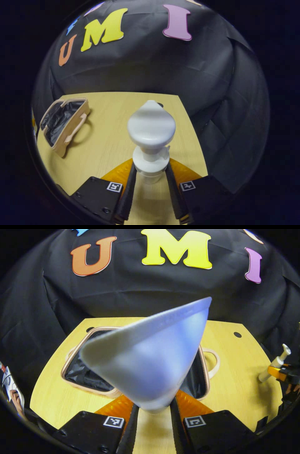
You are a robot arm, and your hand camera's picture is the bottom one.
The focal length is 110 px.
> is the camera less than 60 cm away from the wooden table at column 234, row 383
Yes.
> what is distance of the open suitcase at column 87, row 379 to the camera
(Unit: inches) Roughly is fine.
About 12 in.
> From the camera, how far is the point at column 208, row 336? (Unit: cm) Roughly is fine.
About 50 cm.
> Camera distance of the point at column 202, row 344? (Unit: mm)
About 458 mm.
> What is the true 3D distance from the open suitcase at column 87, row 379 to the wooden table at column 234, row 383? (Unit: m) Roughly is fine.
About 0.50 m.
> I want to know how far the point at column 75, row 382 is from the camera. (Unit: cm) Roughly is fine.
About 28 cm.
